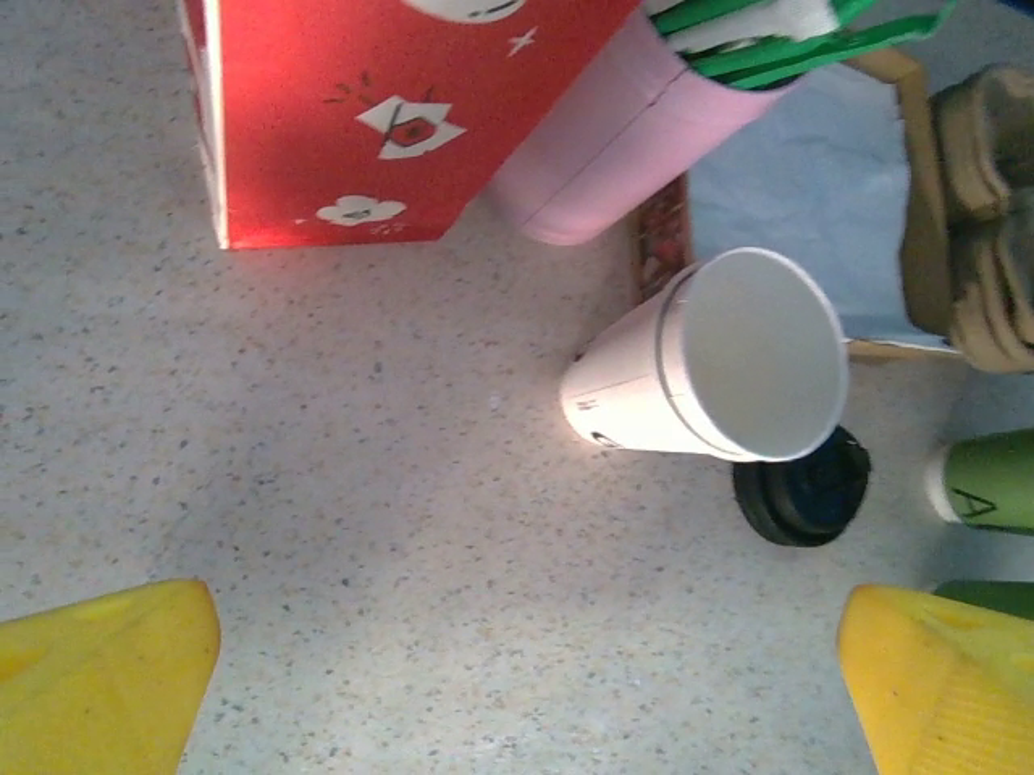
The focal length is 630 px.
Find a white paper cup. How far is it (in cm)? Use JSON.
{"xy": [727, 367], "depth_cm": 24.7}
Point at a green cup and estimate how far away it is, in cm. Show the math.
Location: (981, 477)
Edges: (979, 438), (979, 527)
Span in pixels = 527 - 438 = 89 px
Physical span ≈ 6.2 cm
Distance from the camera = focal length * physical span / span in pixels = 630 * 6.2 / 89 = 43.9 cm
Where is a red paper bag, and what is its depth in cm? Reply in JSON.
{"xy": [357, 120], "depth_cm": 20.0}
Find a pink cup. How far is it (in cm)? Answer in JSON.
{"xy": [637, 117], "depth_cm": 24.9}
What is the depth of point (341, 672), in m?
0.290
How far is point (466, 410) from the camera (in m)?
0.333
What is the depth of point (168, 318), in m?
0.286
